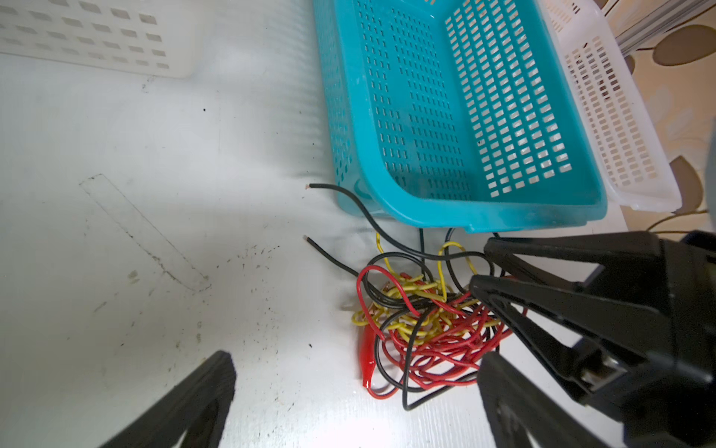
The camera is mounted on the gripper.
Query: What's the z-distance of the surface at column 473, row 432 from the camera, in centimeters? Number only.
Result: 22.4
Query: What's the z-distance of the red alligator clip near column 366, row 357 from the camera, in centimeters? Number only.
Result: 19.4
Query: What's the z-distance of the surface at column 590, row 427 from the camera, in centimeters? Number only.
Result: 29.5
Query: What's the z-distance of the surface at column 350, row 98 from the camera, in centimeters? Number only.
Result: 11.6
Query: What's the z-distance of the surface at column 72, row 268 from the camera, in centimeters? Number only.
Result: 13.4
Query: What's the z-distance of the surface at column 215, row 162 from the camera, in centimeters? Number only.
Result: 18.0
